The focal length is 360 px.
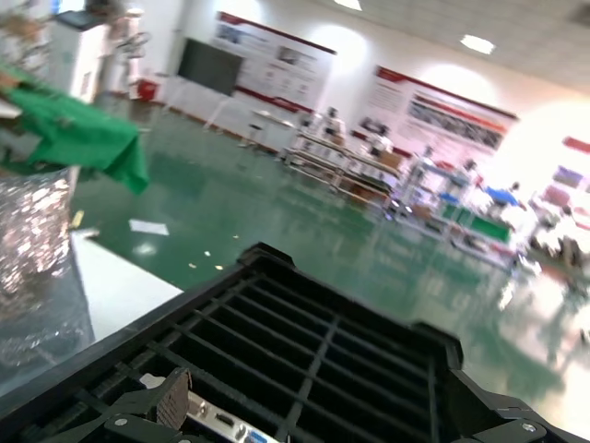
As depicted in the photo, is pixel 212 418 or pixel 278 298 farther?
pixel 278 298

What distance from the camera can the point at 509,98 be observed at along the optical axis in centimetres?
584.9

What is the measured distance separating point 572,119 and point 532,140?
0.61m

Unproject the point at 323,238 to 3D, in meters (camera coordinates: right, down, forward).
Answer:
(0.287, 0.162, 3.989)

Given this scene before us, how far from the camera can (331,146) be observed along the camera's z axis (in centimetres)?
646.4

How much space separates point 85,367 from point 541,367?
3760 millimetres

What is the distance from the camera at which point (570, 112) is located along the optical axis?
5.60 m

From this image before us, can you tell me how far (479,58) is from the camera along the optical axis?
5912 mm

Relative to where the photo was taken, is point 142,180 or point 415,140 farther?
point 415,140

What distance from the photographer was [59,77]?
269.8 centimetres

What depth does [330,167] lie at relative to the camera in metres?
6.57

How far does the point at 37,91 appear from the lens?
181.1 cm

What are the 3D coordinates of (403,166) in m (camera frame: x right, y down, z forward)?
(1.884, -1.014, 6.401)

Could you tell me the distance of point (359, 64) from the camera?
6.42 meters

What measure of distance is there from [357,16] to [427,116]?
217.8 cm

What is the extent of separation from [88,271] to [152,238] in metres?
1.95

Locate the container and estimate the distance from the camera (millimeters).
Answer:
[304, 332], 460 millimeters

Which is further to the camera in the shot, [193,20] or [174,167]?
[193,20]
